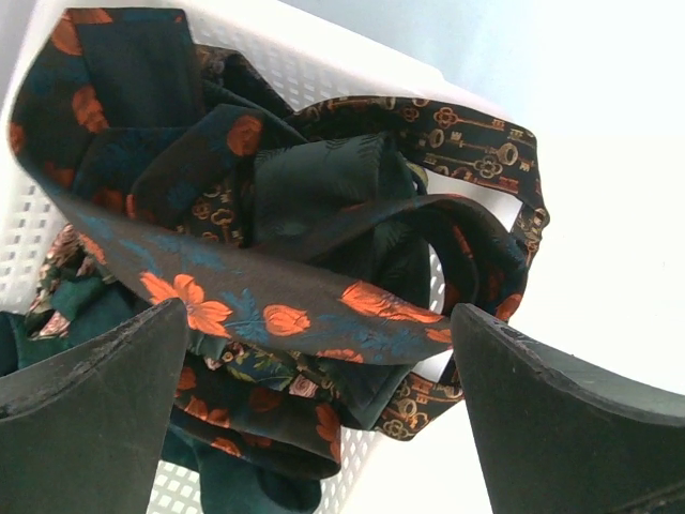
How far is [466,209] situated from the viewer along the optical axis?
194 millimetres

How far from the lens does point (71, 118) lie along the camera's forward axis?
0.710ft

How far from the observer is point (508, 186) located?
22.1cm

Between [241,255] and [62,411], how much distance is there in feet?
0.374

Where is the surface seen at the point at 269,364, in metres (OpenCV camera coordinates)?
(-0.045, 0.066, 0.281)

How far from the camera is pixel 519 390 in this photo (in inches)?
3.89

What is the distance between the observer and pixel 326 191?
0.771 feet

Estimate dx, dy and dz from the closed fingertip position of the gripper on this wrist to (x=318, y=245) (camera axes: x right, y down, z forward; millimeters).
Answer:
(-3, -23, 70)

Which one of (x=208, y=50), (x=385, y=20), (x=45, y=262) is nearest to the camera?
(x=208, y=50)

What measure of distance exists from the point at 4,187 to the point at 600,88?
1.273 feet

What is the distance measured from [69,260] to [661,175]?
409 millimetres

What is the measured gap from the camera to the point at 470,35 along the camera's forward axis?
0.329m

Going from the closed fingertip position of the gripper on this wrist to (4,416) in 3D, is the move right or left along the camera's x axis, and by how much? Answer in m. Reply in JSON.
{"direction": "left", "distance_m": 0.039}

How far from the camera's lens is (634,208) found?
34.3 centimetres

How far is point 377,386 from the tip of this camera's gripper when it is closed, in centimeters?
10.3

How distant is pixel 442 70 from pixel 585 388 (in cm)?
29.9

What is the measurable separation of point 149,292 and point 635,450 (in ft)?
0.663

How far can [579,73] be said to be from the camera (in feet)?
1.086

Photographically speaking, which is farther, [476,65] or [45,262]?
[476,65]

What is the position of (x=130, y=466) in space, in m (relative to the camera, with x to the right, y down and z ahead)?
(-0.049, 0.049, 0.104)

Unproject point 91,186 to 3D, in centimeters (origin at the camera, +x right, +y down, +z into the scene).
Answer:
(-12.5, -3.5, 22.2)

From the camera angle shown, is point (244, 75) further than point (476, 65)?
No

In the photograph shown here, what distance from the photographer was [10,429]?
6.3 cm

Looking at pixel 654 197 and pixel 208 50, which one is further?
pixel 654 197

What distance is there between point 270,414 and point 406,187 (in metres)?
0.155

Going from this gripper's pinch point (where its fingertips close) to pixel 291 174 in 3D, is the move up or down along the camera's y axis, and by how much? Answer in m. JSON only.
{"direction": "up", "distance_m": 0.061}

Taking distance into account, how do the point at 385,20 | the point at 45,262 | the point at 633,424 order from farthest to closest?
the point at 385,20, the point at 45,262, the point at 633,424
